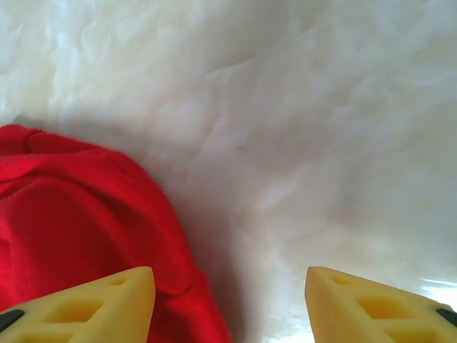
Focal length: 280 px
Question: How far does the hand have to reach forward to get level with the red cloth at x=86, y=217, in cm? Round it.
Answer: 4

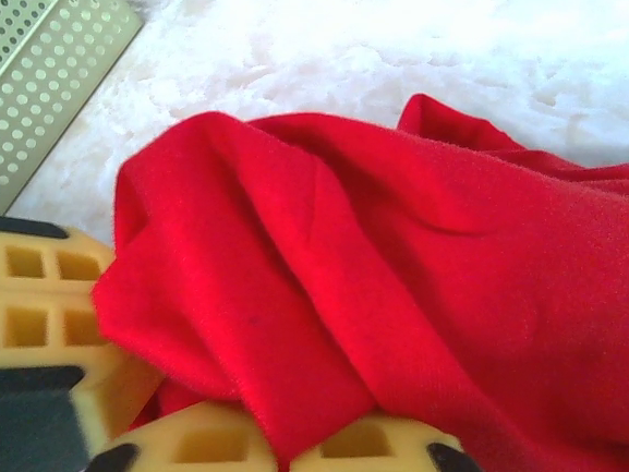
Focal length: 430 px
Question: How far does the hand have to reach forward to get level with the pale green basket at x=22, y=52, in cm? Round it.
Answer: 35

